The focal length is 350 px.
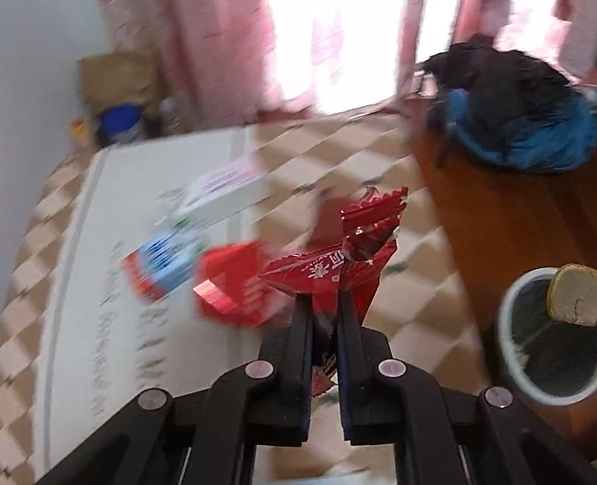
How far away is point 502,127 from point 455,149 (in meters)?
0.23

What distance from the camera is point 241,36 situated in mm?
839

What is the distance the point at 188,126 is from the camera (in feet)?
3.29

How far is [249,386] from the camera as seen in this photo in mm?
74

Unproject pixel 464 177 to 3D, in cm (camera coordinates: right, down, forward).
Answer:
(50.9, -19.2, 96.2)

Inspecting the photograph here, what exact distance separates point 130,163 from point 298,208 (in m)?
0.27

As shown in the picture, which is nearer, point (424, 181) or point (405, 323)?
point (405, 323)

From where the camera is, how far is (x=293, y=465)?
0.25 m

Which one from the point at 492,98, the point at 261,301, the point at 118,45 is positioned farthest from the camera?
the point at 118,45

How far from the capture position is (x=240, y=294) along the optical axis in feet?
0.96

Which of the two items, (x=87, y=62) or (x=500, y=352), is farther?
(x=87, y=62)

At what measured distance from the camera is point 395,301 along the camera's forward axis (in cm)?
32.4

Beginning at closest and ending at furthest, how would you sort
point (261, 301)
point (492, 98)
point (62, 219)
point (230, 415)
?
point (230, 415) → point (261, 301) → point (62, 219) → point (492, 98)

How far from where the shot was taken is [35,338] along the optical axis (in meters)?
0.31

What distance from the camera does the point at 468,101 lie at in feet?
2.82

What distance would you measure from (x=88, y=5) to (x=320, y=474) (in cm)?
124.5

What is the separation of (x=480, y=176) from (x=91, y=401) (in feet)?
3.59

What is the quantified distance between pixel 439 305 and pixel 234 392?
29.0 cm

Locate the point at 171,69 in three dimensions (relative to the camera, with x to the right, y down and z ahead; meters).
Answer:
(-0.366, -0.476, 0.842)

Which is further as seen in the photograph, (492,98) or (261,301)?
(492,98)

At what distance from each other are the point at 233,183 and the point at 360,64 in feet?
2.56

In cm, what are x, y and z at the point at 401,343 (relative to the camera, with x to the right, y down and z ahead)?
(9.3, 9.4, 30.1)

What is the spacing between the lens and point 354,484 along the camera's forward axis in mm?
234
